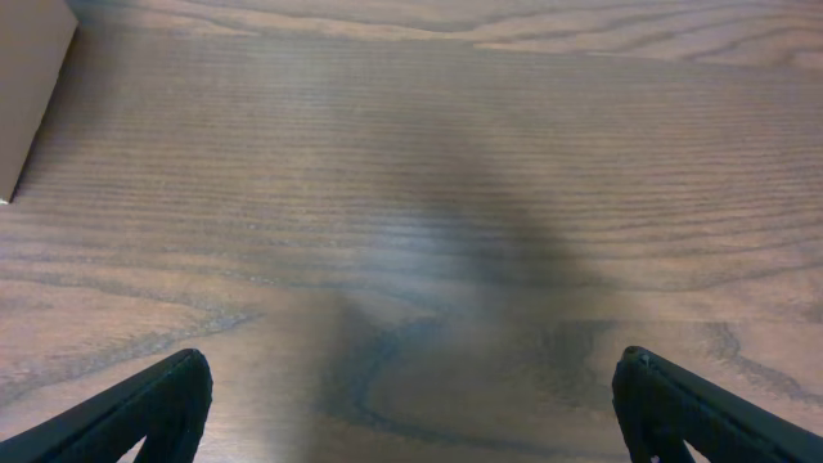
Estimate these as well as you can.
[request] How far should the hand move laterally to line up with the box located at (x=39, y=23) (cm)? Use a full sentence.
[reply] The sideways correction needed to align the end effector with the box located at (x=39, y=23) is 19.8 centimetres left.
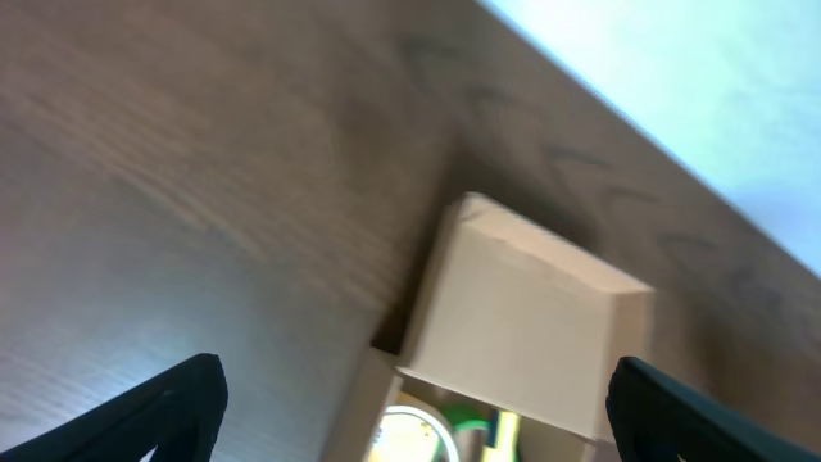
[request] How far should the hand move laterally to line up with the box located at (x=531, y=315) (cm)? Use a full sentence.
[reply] The sideways correction needed to align the end effector with the box located at (x=531, y=315) is 10.1 centimetres right.
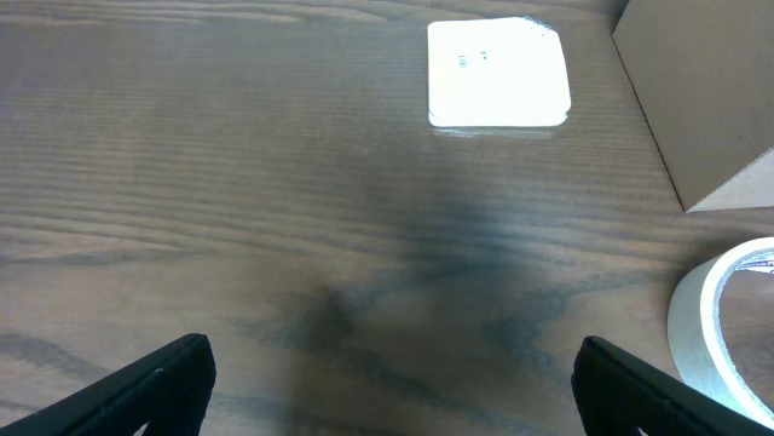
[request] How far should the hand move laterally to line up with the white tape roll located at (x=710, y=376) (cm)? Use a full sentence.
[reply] The sideways correction needed to align the end effector with the white tape roll located at (x=710, y=376) is 12.4 centimetres right.
